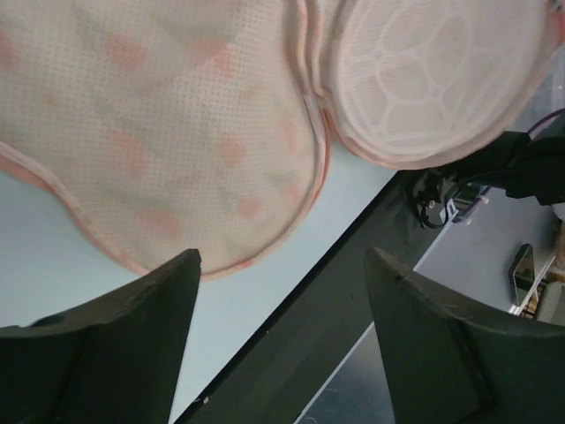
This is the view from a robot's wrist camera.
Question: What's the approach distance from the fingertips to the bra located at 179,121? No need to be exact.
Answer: 9cm

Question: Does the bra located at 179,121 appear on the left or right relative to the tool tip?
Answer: Left

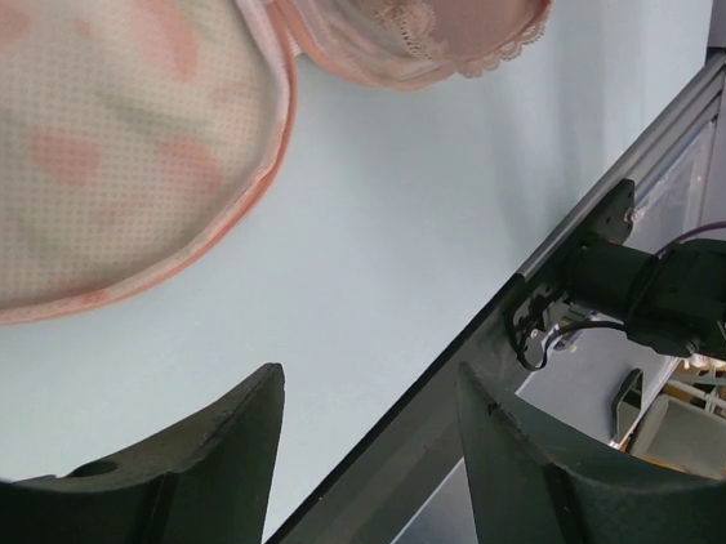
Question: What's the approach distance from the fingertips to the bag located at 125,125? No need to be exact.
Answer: 8cm

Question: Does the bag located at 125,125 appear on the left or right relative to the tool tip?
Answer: Left

